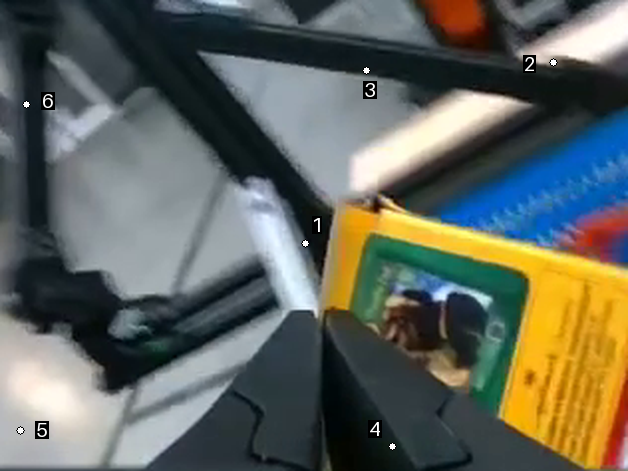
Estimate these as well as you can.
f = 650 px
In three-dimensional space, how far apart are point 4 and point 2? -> 395 millimeters.
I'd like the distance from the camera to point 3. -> 416 millimeters.
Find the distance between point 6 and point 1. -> 282 millimeters.
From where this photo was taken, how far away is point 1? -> 471 millimeters.
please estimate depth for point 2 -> 414 millimeters.
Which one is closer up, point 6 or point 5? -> Point 6.
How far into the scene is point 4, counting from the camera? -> 68 millimeters.
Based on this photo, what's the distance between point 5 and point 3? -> 3072 millimeters.
